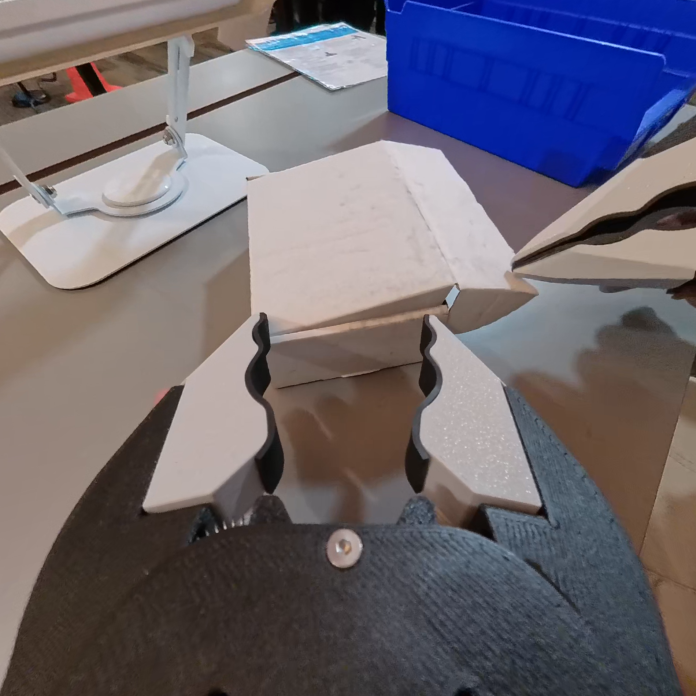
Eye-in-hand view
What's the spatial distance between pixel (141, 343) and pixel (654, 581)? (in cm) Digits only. 38.7
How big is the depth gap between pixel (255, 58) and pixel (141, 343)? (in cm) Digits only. 30.5
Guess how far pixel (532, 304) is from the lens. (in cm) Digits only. 22.3
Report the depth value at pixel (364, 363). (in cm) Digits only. 18.1
